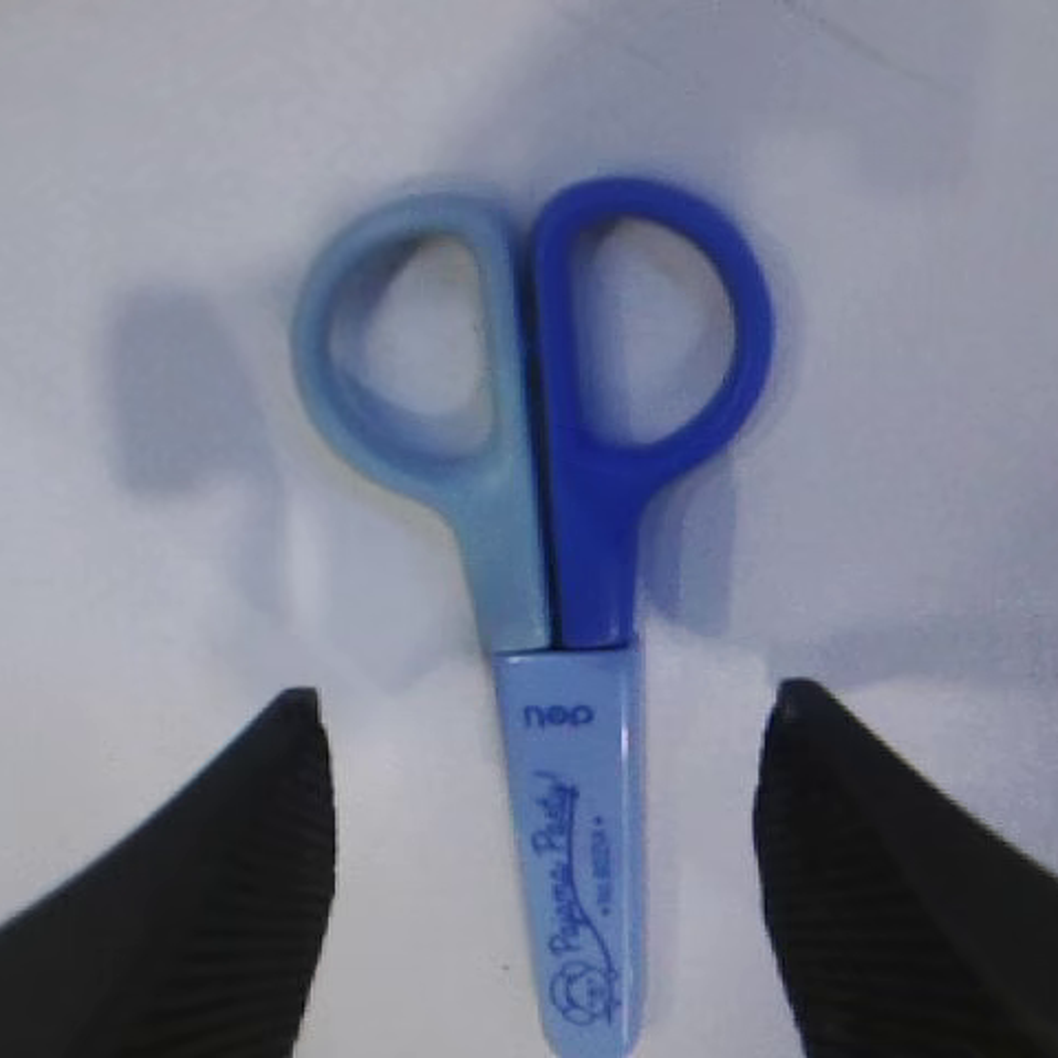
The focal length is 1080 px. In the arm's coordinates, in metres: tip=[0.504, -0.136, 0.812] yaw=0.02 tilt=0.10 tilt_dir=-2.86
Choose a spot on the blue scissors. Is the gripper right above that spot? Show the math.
Blue scissors: pixel (541, 574)
Going straight down, the gripper lands at: (545, 655)
Offset right in the image ≈ -0.001 m
Offset up in the image ≈ 0.010 m
Image right, in the arm's axes = (cos(yaw), sin(yaw)) = (cos(0.02), sin(0.02)) = (1.000, 0.020)
Image up, in the arm's axes = (-sin(yaw), cos(yaw)) = (-0.020, 1.000)
Move = offset right × image right + offset up × image up = -0.001 × (1.000, 0.020) + 0.010 × (-0.020, 1.000) = (-0.001, 0.010) m
Target = tip + move = (0.504, -0.136) + (-0.001, 0.010) = (0.503, -0.126) m
Length of the move = √((-0.001)² + 0.010²) = 0.010 m
Lined up (within 0.02 m)? 0.010 < 0.02, so yes
